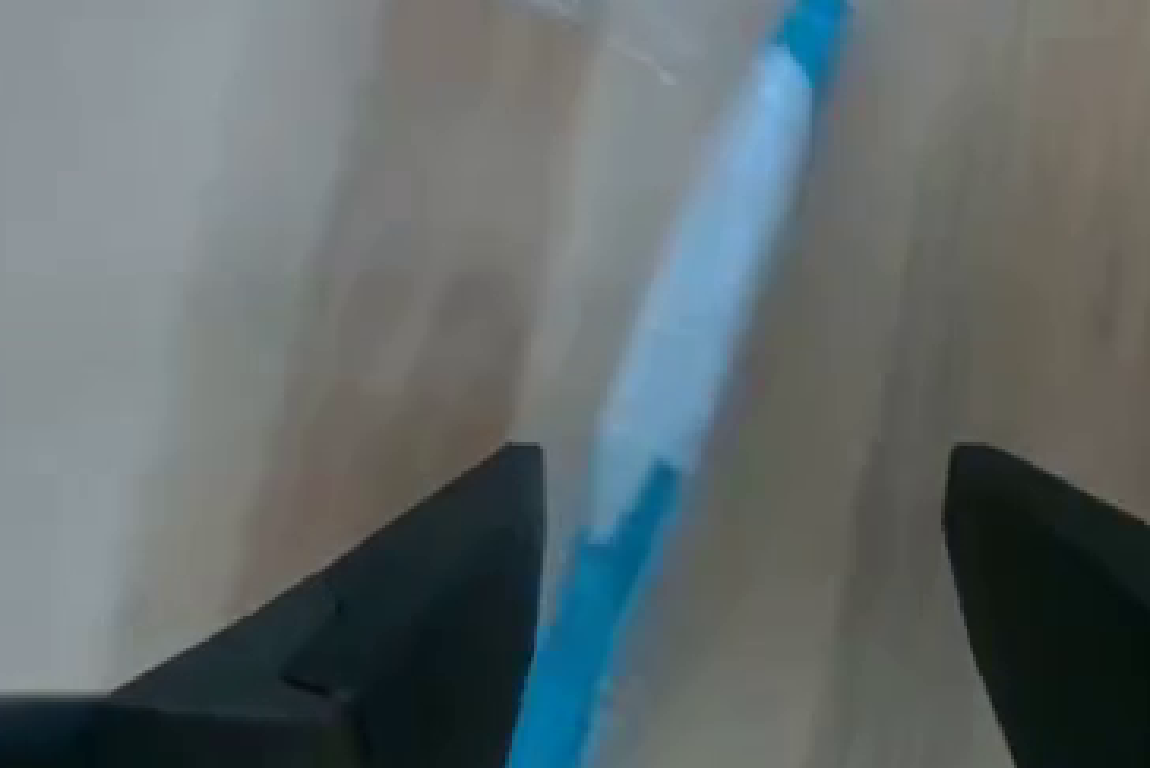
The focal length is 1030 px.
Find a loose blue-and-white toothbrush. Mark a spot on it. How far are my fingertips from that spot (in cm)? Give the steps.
Where the fingertips would meet: pixel (765, 473), depth ≈ 11.0 cm
Loose blue-and-white toothbrush: pixel (671, 399), depth ≈ 11.7 cm
Forward = object depth − fingertip depth = 11.7 − 11.0 = 0.7 cm
Right of the fingertips ≈ -1.0 cm
Down from the fingertips ≈ -0.7 cm
Distance = √(forward² + right² + down²) = √(0.7² + (-1.0)² + (-0.7)²) = 1.4 cm
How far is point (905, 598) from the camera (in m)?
0.119
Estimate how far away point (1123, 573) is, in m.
0.074
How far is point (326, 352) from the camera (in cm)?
11.8
